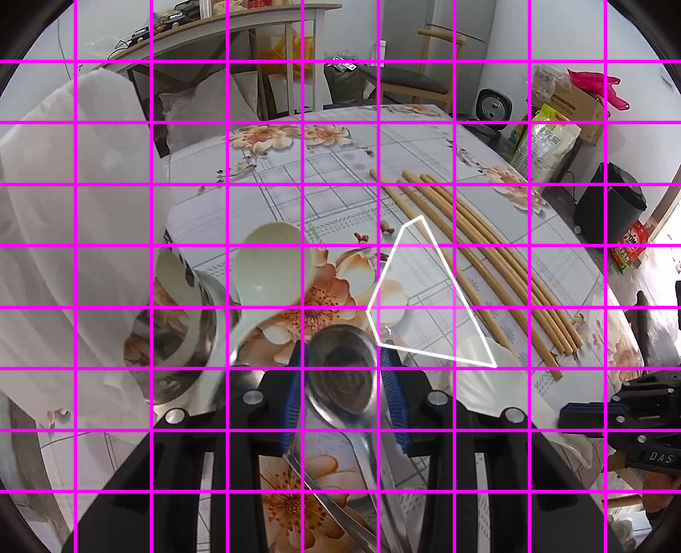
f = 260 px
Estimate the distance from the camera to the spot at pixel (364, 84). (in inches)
51.7 inches
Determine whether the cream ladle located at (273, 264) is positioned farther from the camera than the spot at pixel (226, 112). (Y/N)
N
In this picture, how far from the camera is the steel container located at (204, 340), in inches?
5.2 inches
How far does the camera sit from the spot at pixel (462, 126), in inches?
15.1 inches
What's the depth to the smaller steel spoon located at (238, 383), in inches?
5.1 inches
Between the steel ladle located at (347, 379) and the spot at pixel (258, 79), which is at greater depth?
The spot at pixel (258, 79)
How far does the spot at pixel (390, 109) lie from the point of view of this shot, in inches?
15.3 inches
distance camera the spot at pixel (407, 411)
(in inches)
2.9 inches
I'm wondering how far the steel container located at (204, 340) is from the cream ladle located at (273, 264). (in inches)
2.6 inches
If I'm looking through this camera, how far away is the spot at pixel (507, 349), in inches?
6.2 inches
